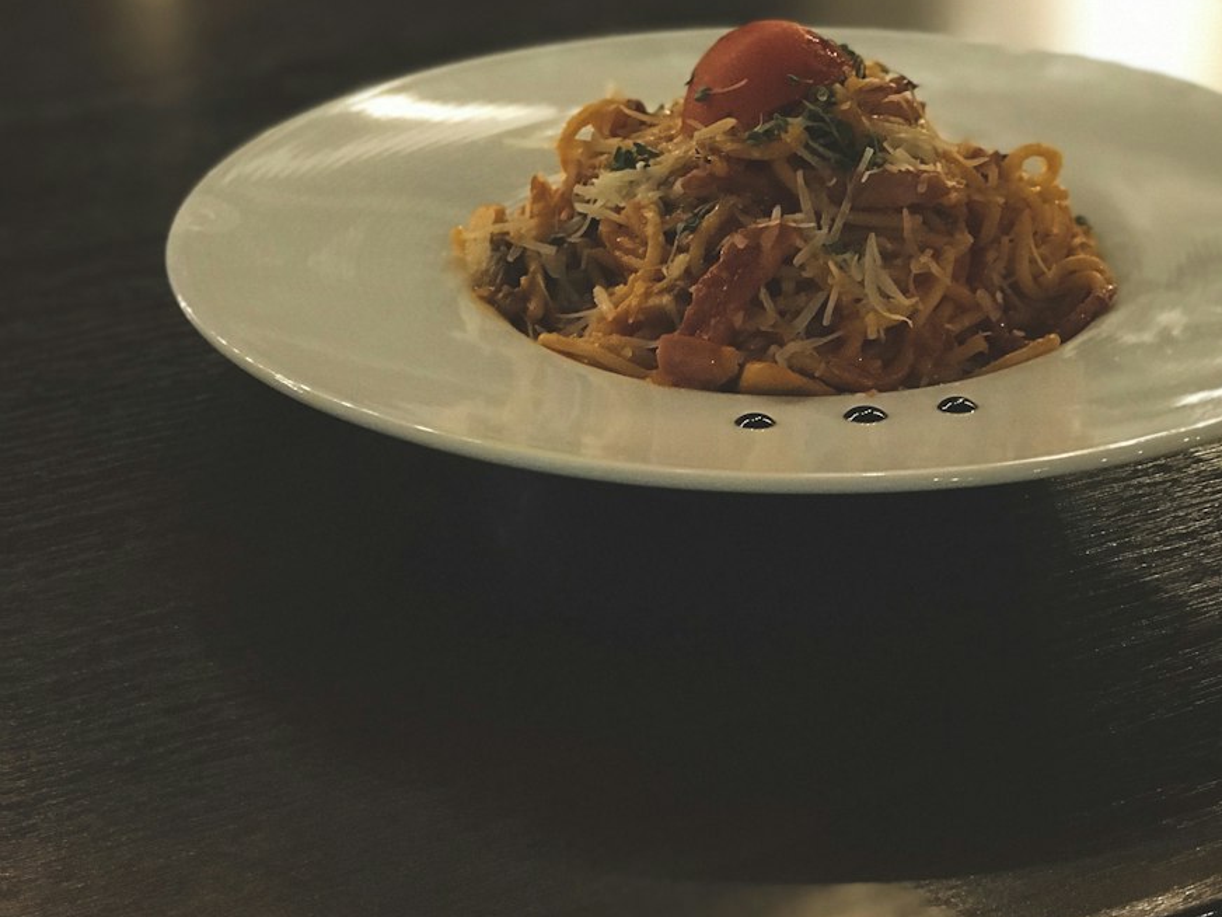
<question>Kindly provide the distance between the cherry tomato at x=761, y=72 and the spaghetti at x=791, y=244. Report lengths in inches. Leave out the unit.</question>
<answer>1.8</answer>
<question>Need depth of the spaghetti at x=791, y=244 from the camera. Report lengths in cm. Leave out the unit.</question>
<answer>81.0</answer>
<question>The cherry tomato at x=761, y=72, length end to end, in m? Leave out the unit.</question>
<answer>0.037</answer>
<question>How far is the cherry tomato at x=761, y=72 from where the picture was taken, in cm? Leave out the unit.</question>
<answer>83.5</answer>
